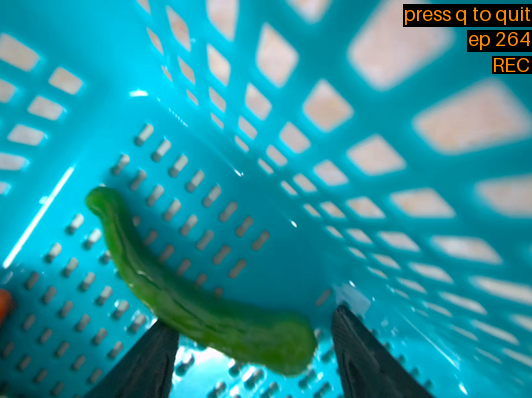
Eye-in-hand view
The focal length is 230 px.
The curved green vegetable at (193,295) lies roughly 2.6 cm from the fingertips.
